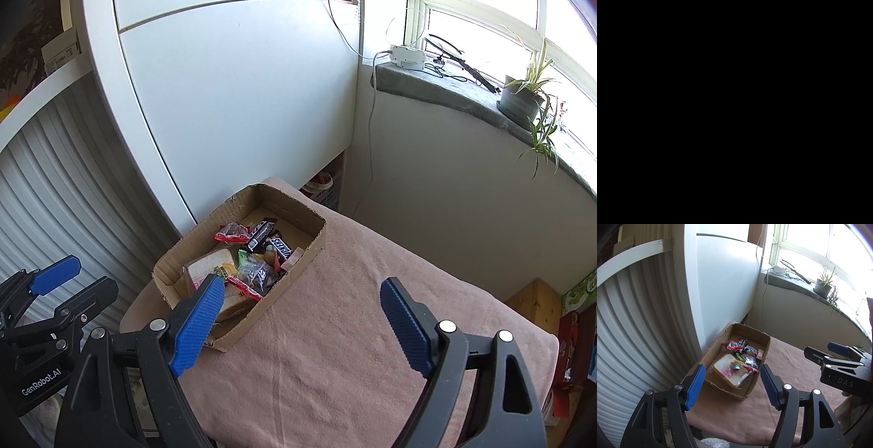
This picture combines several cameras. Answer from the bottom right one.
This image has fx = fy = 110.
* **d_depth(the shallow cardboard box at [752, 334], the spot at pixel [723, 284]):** 4 inches
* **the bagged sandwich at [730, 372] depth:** 12 inches
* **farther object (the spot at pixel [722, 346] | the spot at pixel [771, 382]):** The spot at pixel [722, 346]
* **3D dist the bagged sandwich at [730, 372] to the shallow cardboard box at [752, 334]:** 8 inches
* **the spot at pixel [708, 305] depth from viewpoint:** 12 inches
